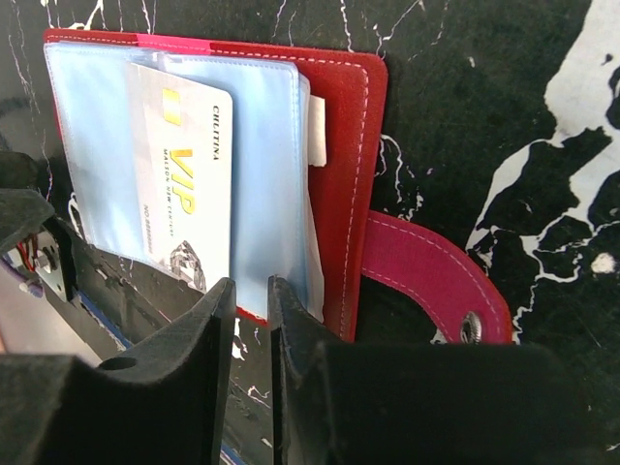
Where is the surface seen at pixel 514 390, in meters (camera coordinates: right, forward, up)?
(0.015, 0.033, -0.012)

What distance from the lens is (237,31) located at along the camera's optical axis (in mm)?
125

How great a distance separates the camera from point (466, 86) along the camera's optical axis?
0.10 metres

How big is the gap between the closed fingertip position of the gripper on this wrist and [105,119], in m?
0.09

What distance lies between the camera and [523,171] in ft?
0.32

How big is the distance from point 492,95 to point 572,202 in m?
0.03

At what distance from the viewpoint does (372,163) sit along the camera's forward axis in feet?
0.37

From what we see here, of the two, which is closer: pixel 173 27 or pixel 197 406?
pixel 197 406

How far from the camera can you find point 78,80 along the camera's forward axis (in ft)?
0.55

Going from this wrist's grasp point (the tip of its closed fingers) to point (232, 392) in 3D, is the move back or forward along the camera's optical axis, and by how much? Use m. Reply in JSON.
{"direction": "forward", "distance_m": 0.072}

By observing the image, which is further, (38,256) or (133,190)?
(38,256)

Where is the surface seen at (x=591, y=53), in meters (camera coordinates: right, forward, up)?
(0.051, 0.082, 0.033)

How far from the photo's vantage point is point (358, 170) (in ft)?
0.38

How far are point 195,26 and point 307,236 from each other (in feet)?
0.26

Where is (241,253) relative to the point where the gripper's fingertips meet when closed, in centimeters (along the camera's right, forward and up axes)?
(-0.3, 0.3, 1.2)

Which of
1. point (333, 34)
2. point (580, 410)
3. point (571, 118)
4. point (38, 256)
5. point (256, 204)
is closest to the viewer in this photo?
point (580, 410)

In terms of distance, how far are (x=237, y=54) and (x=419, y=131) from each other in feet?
0.19

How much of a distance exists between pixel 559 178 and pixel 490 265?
0.086ft

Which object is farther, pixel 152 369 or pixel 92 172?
pixel 92 172

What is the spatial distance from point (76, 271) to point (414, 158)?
0.28 metres

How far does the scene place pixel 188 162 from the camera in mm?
146

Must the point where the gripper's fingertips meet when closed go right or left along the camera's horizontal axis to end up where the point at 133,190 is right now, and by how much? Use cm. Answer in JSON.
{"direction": "left", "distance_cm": 5.4}

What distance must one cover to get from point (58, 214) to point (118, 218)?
0.11 meters

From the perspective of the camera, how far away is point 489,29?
0.293 ft

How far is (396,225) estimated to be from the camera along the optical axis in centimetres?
11.7

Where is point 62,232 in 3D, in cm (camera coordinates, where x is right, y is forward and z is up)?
(-17.2, 27.6, 0.0)

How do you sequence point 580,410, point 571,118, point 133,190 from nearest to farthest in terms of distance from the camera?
point 580,410, point 571,118, point 133,190
